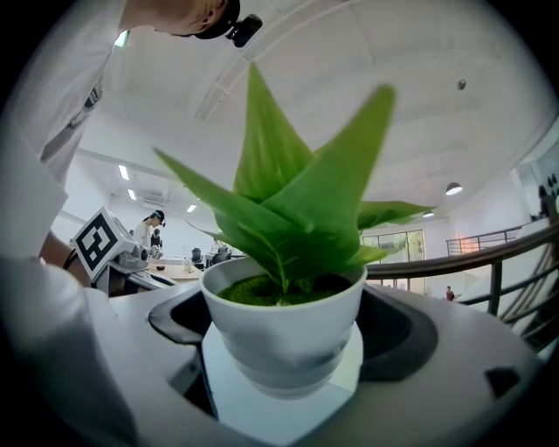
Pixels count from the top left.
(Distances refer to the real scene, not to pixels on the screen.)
The straight-line distance between point (201, 155) and point (196, 124) is 2 ft.
The straight-line distance between point (395, 179) and point (387, 164) is 3 ft.
The straight-line distance between point (171, 207) and point (300, 132) is 21 ft.
Ranking point (387, 164) and point (196, 124) by depth, the farther comes out as point (387, 164).
